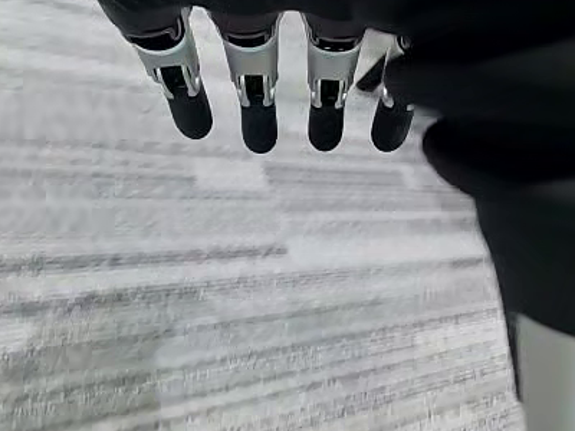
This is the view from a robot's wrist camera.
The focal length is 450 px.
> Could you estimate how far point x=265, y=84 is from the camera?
16.4 centimetres
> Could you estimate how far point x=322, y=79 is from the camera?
16.2 centimetres
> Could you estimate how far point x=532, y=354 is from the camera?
6.9 centimetres
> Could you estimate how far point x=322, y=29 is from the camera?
13.4 centimetres
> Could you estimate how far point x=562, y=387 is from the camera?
6.6 centimetres
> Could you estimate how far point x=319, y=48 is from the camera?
14.7 centimetres
